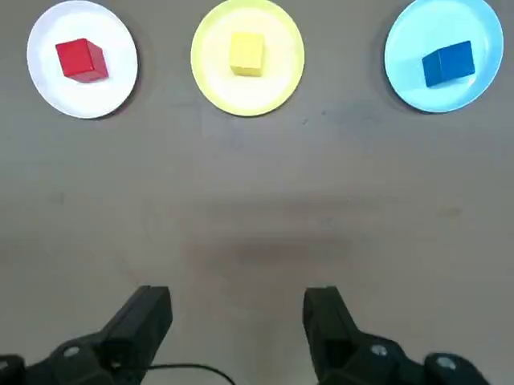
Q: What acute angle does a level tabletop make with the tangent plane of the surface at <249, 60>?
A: Roughly 6°.
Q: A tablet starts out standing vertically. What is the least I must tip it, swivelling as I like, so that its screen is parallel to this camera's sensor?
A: Roughly 81°.
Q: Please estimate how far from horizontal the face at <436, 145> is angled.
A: Roughly 0°.
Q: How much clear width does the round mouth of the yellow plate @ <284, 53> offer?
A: Roughly 17cm.
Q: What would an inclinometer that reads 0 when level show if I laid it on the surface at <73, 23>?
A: Roughly 5°.
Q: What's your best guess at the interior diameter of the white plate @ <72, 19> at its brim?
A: Roughly 17cm.
